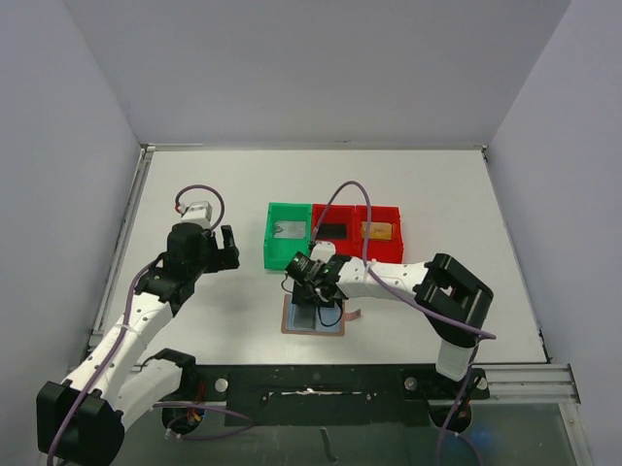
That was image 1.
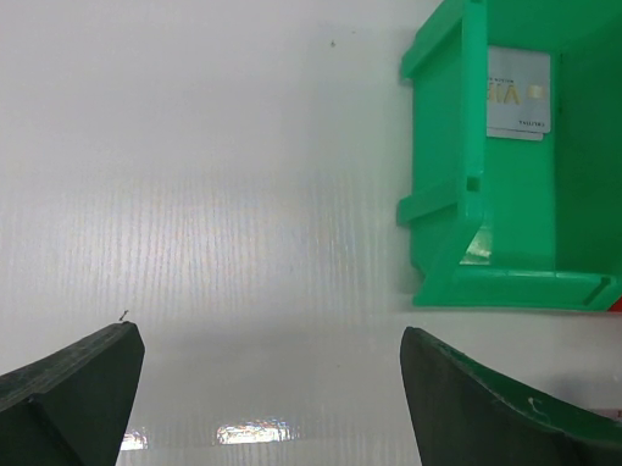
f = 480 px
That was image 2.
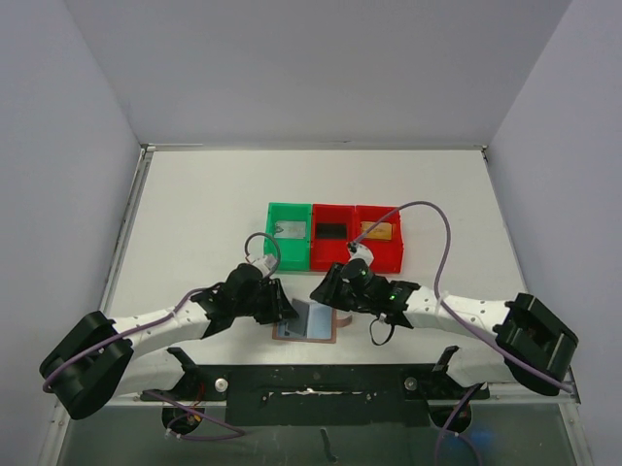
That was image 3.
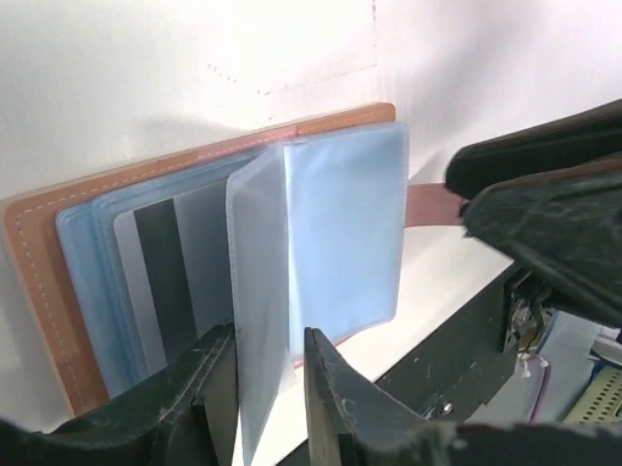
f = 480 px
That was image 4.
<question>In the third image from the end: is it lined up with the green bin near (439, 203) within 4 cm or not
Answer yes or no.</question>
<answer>No</answer>
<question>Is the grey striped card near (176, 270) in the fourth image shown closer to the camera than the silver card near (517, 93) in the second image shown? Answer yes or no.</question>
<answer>Yes</answer>
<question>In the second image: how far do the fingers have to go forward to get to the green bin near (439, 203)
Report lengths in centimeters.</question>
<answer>10.0 cm</answer>
